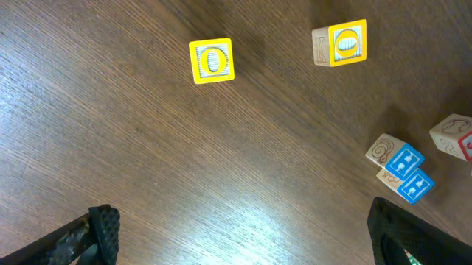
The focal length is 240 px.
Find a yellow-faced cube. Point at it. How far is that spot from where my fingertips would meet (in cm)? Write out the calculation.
Where the fingertips would meet: at (233, 217), depth ≈ 9.5 cm
Yellow-faced cube: at (210, 51), depth ≈ 17.3 cm
Forward = object depth − fingertip depth = 17.3 − 9.5 = 7.8 cm
Right of the fingertips ≈ -1.8 cm
Down from the fingertips ≈ -9.3 cm
Distance = √(forward² + right² + down²) = √(7.8² + (-1.8)² + (-9.3)²) = 12.3 cm
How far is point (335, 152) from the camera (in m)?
0.25
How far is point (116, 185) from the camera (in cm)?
23.1
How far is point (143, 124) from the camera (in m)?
0.21
